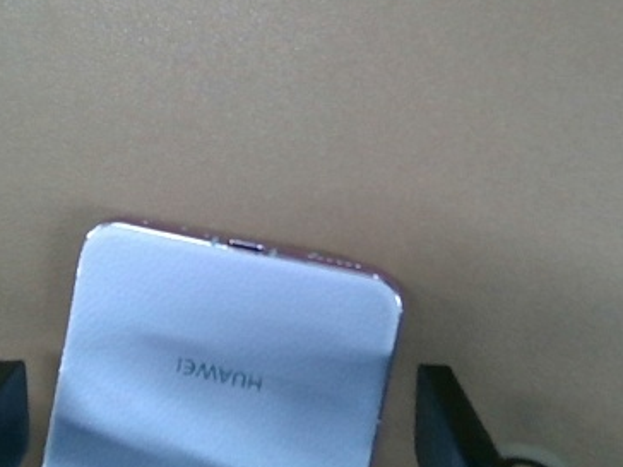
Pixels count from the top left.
Input: how far away is the pale-lilac phone at (214, 409) from the camera in this shot
Use cm.
Output: around 15.3 centimeters
Input: What lateral offset do the fingertips have to make up to be aligned with the pale-lilac phone at (214, 409), in cm?
Output: left 0.2 centimeters
